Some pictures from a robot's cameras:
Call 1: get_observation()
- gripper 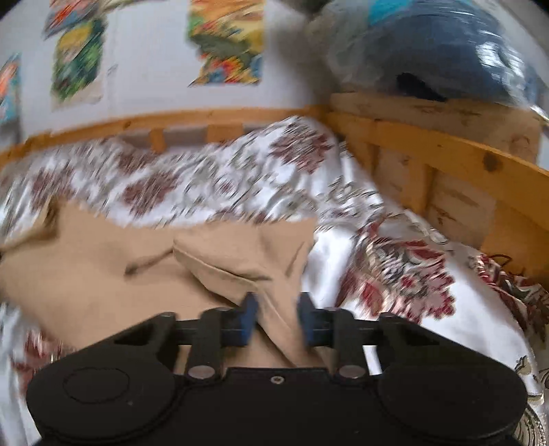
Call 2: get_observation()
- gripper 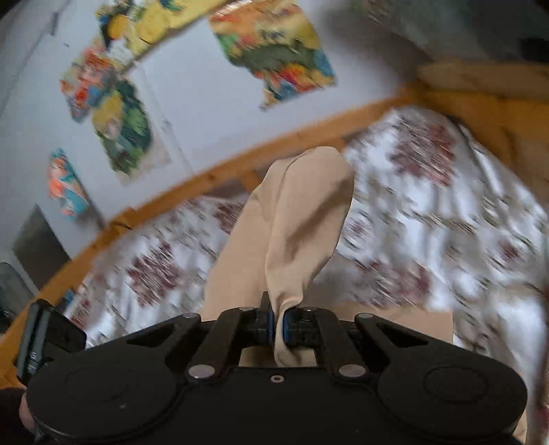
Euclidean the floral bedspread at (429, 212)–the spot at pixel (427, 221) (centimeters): 1.8
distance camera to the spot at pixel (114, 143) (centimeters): 83.6
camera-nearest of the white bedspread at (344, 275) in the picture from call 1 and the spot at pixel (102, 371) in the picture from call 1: spot at pixel (102, 371) in the picture from call 1
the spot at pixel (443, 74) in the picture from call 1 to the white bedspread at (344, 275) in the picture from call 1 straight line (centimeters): 32.5
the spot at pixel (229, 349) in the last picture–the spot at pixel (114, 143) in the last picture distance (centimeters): 110.2
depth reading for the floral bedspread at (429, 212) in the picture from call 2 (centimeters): 36.9
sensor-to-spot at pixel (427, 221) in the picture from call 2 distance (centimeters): 36.1
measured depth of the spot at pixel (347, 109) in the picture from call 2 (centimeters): 65.1
